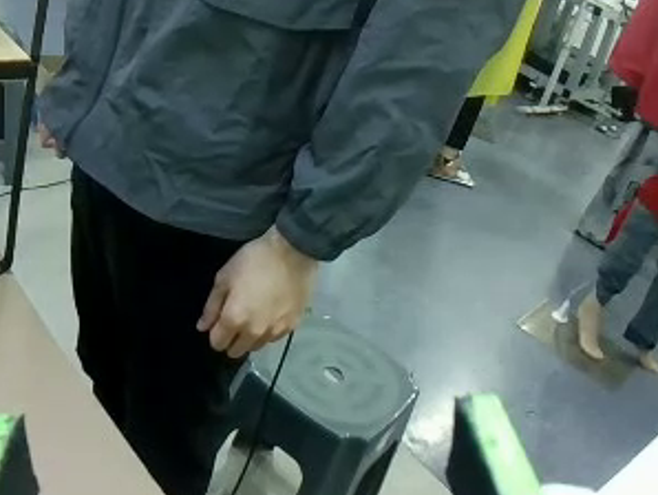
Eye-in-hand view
how far between pixel (308, 129) and pixel (652, 261)
Use feet. Number only. Answer: 8.6
Taking 9 ft as the threshold, is pixel (519, 109) beyond it from the camera? Answer: yes
distance pixel (71, 403) and pixel (389, 292)
Use feet. Number only. Answer: 6.4
By what amount is pixel (650, 405) deeper than pixel (308, 129), in feet? Number only. Answer: 5.4
Kindly provide the distance between pixel (67, 131) and pixel (519, 109). Use feet. Number only. Answer: 13.5
